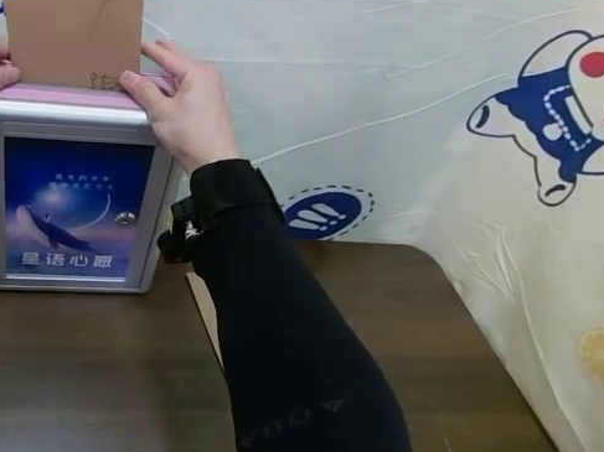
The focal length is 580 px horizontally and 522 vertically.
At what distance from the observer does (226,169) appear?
418 millimetres

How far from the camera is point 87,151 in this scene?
0.489 meters

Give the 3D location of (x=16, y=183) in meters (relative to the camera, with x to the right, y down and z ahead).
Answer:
(-0.259, -0.047, 0.495)

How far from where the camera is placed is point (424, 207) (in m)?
0.891

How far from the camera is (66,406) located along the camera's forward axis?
1.726 feet

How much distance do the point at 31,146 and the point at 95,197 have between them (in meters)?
0.090

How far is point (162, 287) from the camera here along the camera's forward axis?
2.336 ft

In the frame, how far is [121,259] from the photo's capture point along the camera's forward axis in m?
0.620

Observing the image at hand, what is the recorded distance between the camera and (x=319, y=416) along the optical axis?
294 mm

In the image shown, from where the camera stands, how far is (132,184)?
1.760 feet

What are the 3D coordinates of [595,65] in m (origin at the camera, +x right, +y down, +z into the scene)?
(0.279, -0.178, 0.707)

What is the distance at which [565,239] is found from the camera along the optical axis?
2.360ft

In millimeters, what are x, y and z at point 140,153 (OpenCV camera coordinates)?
(-141, -74, 512)
